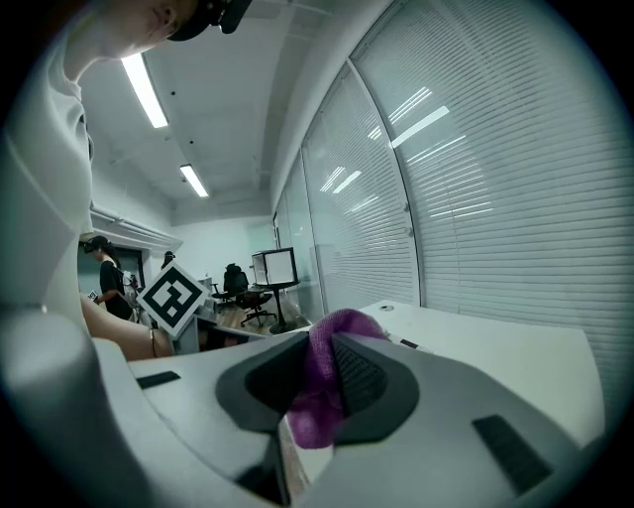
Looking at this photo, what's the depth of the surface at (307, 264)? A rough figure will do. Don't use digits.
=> six feet
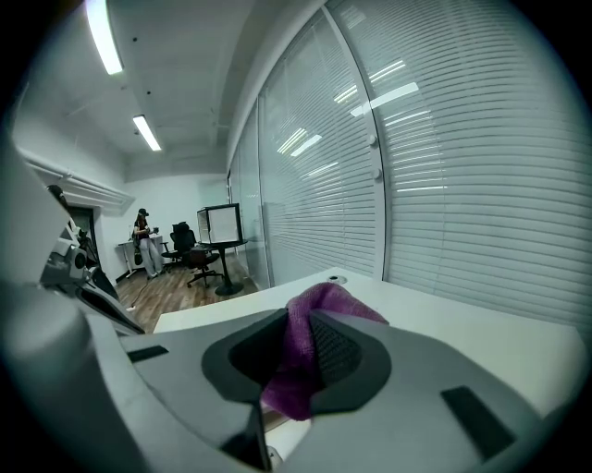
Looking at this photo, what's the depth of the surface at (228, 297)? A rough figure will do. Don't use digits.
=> six feet
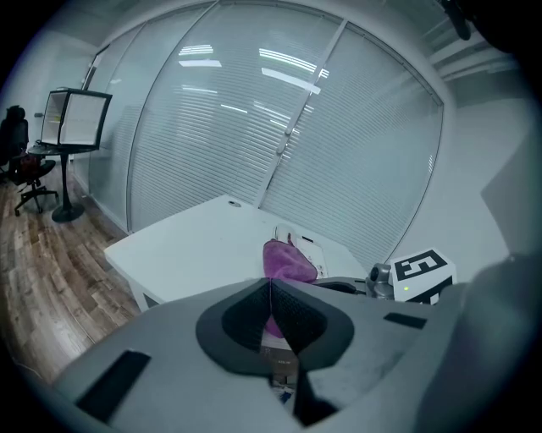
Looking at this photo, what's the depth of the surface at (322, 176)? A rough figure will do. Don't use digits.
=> two feet
